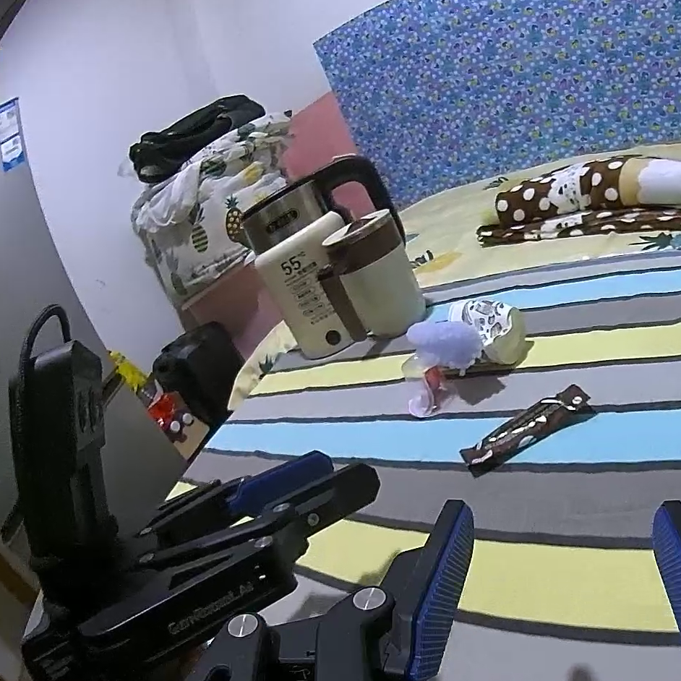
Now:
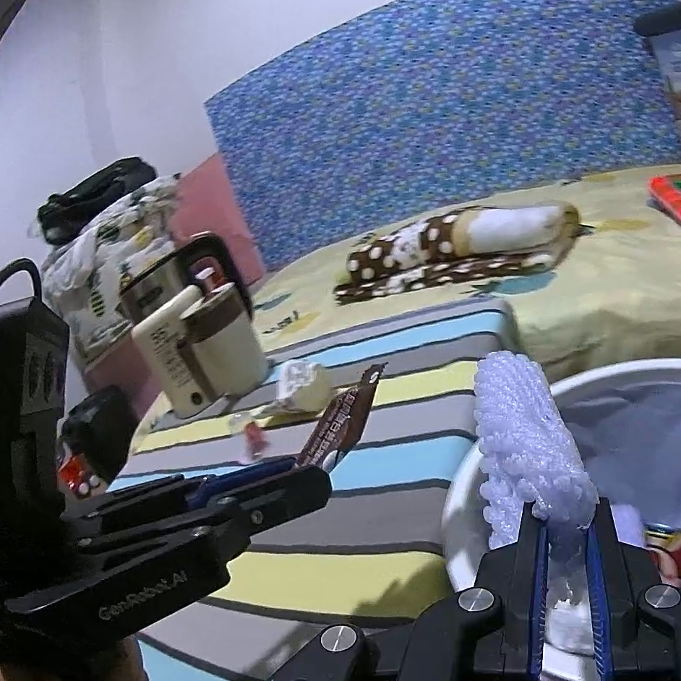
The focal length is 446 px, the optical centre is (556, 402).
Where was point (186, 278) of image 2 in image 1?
[325, 204]
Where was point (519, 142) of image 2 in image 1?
[661, 95]
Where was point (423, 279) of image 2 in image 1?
[583, 225]
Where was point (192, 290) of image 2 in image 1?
[333, 216]
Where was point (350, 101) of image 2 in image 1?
[478, 43]
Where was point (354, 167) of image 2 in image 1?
[484, 109]
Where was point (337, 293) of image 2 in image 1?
[481, 234]
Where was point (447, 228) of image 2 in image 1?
[612, 174]
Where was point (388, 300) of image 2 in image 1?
[543, 245]
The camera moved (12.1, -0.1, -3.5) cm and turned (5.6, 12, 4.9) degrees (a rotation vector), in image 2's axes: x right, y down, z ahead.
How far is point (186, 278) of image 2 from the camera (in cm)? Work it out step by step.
Same point in image 1: (325, 204)
Lens distortion: too large to triangulate
Depth ≈ 44.1 cm
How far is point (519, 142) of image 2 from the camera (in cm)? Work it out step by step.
Same point in image 1: (661, 95)
Lens distortion: too large to triangulate
Depth ≈ 128.3 cm
